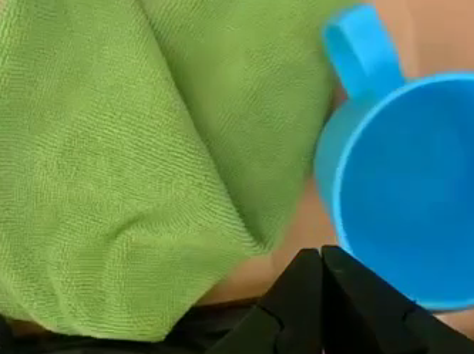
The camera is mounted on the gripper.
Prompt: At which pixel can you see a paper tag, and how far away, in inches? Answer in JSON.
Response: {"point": null, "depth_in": null}

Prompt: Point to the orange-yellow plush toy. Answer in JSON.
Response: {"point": null}

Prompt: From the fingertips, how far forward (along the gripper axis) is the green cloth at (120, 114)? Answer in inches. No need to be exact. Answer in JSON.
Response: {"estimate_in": 5}

